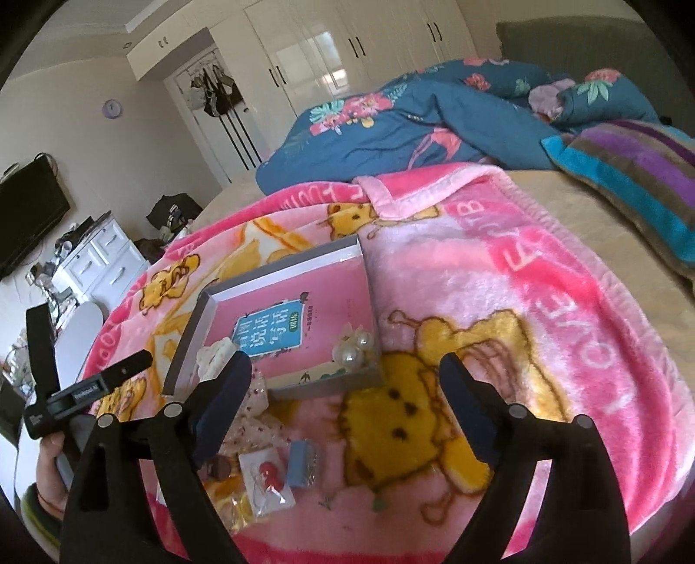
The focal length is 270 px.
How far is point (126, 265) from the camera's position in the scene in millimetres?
1244

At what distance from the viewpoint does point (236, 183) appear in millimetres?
1423

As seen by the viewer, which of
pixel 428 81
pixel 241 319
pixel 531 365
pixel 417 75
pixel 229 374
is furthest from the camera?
pixel 417 75

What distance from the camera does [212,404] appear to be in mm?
76

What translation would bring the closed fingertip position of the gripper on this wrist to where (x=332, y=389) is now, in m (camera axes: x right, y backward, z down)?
(-0.014, -0.119, 0.066)

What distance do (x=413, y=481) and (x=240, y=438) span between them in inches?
6.48

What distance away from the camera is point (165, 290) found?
0.596 m

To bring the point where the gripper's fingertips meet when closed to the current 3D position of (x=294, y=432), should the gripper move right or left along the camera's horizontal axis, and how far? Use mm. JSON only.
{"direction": "left", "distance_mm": 53}

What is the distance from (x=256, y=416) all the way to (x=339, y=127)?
577mm

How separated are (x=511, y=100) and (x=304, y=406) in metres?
1.178

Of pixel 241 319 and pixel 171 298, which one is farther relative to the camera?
pixel 171 298

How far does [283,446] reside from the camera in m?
0.209

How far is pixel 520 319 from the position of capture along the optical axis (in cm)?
23.5

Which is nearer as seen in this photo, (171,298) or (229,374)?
(229,374)

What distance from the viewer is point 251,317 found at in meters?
0.396

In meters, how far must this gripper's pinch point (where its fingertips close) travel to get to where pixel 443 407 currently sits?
0.133

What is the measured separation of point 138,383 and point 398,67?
2.863 metres

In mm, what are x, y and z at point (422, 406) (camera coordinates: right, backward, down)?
(69, -214, 109)

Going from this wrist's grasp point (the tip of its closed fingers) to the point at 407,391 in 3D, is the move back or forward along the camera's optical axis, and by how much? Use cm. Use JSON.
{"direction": "forward", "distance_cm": 10.3}

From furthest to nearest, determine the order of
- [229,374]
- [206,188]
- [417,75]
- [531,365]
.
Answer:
[206,188] → [417,75] → [531,365] → [229,374]

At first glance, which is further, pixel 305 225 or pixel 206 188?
pixel 206 188

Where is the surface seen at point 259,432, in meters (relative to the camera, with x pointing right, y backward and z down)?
(-0.077, -0.205, 0.132)

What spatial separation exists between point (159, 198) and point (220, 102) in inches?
56.24

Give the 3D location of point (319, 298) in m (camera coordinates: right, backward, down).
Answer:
(-0.036, -0.373, 0.018)

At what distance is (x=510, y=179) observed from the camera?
16.44 inches

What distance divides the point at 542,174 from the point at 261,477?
670mm

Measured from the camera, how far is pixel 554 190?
1.207 feet
